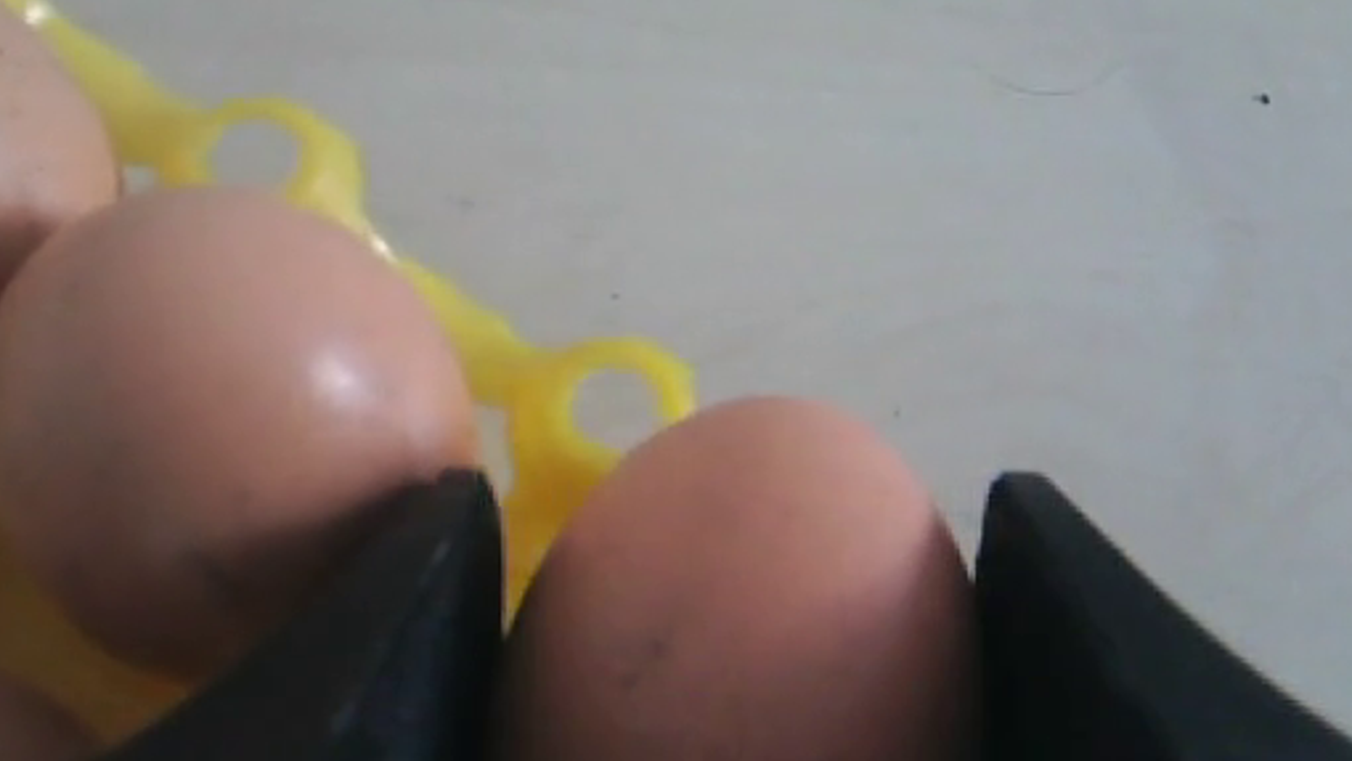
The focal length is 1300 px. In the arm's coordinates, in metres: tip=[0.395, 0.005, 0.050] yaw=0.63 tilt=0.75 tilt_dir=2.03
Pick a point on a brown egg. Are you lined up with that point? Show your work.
Brown egg: pixel (730, 674)
Spot straight below the gripper: (741, 562)
Offset right in the image ~ -0.005 m
Offset up in the image ~ -0.011 m
Image right, in the arm's axes = (cos(yaw), sin(yaw)) = (cos(0.63), sin(0.63)) = (0.808, 0.589)
Image up, in the arm's axes = (-sin(yaw), cos(yaw)) = (-0.589, 0.808)
Move = offset right * image right + offset up * image up = -0.005 * (0.808, 0.589) + (-0.011) * (-0.589, 0.808) = (0.002, -0.012) m
Goal = tip + move = (0.395, 0.005) + (0.002, -0.012) = (0.397, -0.007) m
Length of the move = sqrt(0.002**2 + (-0.012)**2) = 0.012 m
Lined up (within 0.02 m)? 0.012 < 0.02, so yes
